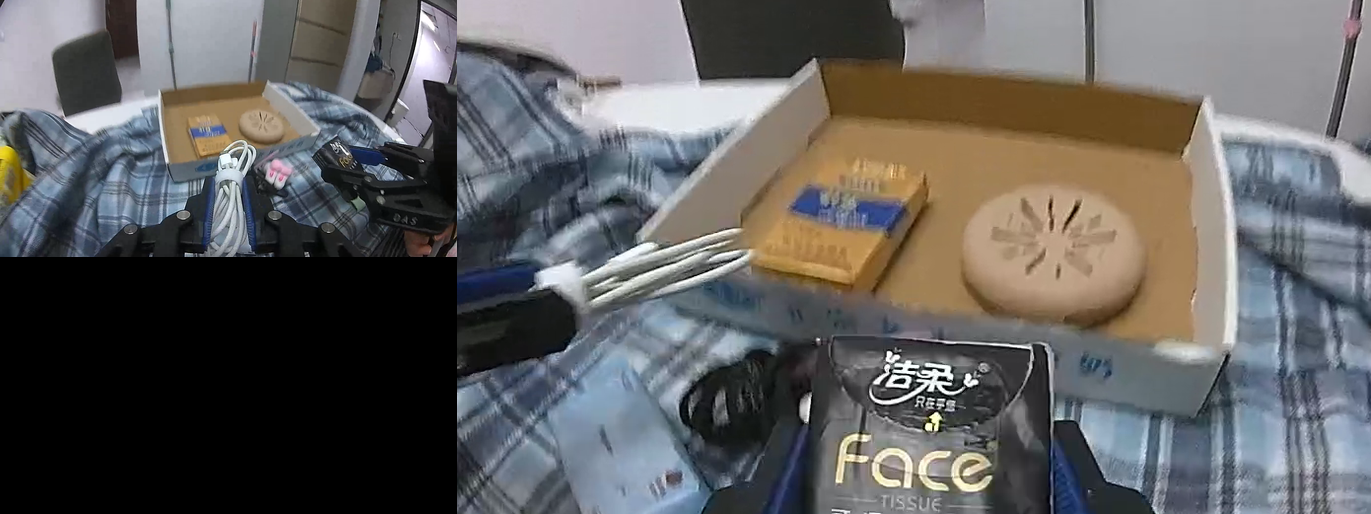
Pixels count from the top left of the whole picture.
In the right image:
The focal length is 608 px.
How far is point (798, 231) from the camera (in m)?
0.273
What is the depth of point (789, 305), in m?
0.232
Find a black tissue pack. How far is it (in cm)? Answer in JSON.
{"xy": [933, 496], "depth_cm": 10.2}
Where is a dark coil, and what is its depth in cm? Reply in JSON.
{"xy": [724, 402], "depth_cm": 19.4}
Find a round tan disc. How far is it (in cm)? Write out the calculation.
Location: (1052, 258)
Edge pixels: (962, 241), (1144, 263)
Size in the image = sqrt((1144 - 962)**2 + (263 - 241)**2) = 183 px
Physical size ~ 8.0 cm
Distance from the camera = focal length * physical size / size in the image = 608 * 8.0 / 183 = 26.6 cm
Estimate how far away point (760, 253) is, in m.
0.263
